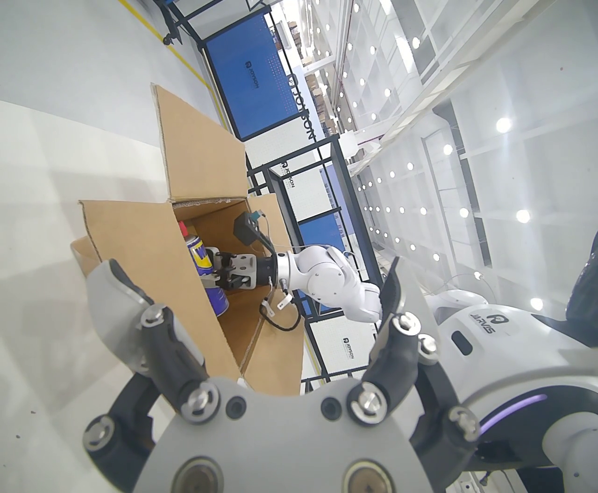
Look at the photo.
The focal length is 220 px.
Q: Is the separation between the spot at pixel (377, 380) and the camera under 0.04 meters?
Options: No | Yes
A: No
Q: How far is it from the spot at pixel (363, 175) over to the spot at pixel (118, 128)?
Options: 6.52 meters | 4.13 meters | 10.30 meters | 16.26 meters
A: 6.52 meters
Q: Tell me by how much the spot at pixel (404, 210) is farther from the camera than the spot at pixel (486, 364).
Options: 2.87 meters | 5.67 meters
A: 5.67 meters
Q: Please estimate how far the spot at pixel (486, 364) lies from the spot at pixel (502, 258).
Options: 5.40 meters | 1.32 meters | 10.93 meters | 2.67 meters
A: 5.40 meters
